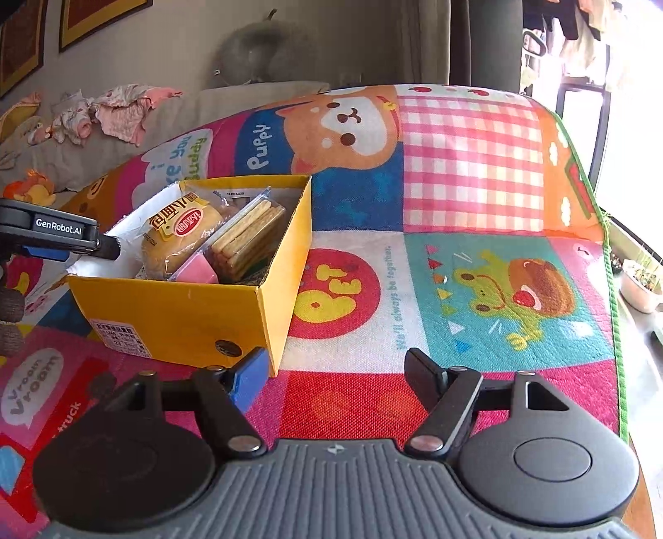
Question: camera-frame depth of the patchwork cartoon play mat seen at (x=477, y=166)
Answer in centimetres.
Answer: 32.9 cm

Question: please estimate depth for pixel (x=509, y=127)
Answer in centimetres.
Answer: 31.7 cm

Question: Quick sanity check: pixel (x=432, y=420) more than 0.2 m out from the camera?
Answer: Nope

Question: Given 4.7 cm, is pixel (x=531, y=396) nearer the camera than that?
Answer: Nope

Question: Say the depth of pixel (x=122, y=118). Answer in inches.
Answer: 33.1 in

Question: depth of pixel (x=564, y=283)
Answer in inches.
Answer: 10.9 in

